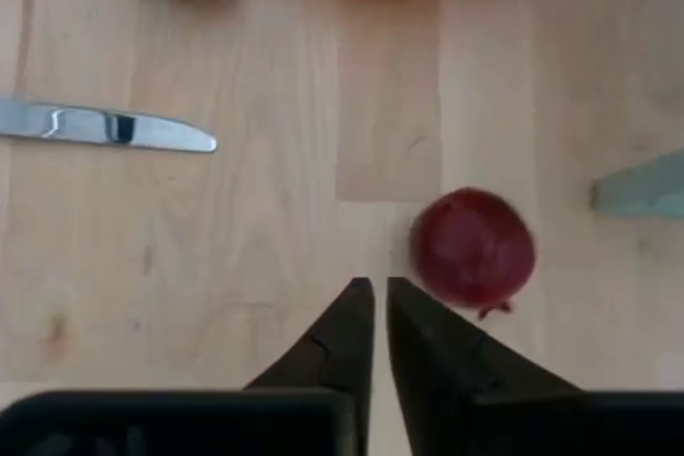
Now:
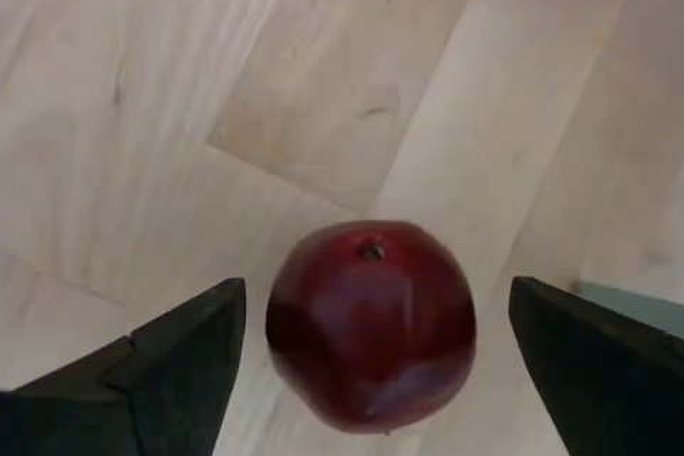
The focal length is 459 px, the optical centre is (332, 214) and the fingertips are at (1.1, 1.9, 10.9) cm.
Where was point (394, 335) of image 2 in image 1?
[478, 246]
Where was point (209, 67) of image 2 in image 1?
[320, 162]
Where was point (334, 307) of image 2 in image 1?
[443, 246]
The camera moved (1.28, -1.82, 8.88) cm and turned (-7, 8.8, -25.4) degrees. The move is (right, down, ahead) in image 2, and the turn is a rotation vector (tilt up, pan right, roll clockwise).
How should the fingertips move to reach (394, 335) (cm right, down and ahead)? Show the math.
Same point in image 1: (478, 246)
Lens distortion: small
Without the rotation = (478, 246) rotated by (7, -8.8, 25.4) degrees = (390, 234)
Shift in y = 234 - 335 = -101 px
Pixels from centre = 234 - 214 = 20 px
Depth = (focal length × move down - pixels from centre × move ahead) / shift = (459 × (-1.82) - 20 × 8.88) / (-101) = (-835.38 - 177.6) / (-101) = -1012.98 / (-101) = 10.0 cm
Right of the camera = (x - centre x) × depth / focal length = (394 - 332) × 10.0 / 459 = 1.4 cm
Down from the camera = (y - centre y) × depth / focal length = (335 - 214) × 10.0 / 459 = 2.6 cm
Offset = (right, down, depth) - fingertips = (1.4, 2.6, 10.0) - (1.1, 1.9, 10.9) = (0.3, 0.7, -0.9) cm
Between the fingers? yes
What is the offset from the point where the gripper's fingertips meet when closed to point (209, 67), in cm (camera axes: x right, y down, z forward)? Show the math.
Same point in image 1: (320, 162)
Lens distortion: small
Without the rotation = (320, 162) rotated by (7, -8.8, 25.4) degrees = (287, 89)
Shift in x = 287 - 209 = 78 px
Pixels from centre = 287 - 332 = -45 px
Depth = (focal length × move right - pixels from centre × move ahead) / shift = (459 × 1.28 - (-45) × 8.88) / 78 = (587.52 - (-399.6)) / 78 = 987.12 / 78 = 12.7 cm
Right of the camera = (x - centre x) × depth / focal length = (209 - 332) × 12.7 / 459 = -3.4 cm
Down from the camera = (y - centre y) × depth / focal length = (67 - 214) × 12.7 / 459 = -4.1 cm
Offset = (right, down, depth) - fingertips = (-3.4, -4.1, 12.7) - (1.1, 1.9, 10.9) = (-4.5, -6.0, 1.8) cm
Between the fingers? no
